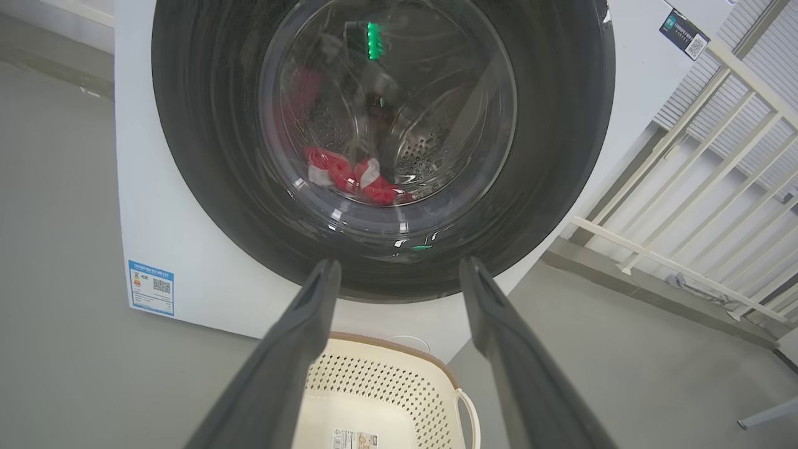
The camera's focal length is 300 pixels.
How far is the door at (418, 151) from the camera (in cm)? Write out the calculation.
Actual size: about 48.4 cm
Endpoints: (171, 151), (599, 151)
Size in the image = 599 - 171 = 428 px
Distance from the camera = focal length * actual size / size in the image = 300 * 48.4 / 428 = 33.9 cm
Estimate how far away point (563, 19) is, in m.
0.276
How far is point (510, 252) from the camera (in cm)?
40.7
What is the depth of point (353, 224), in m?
0.443
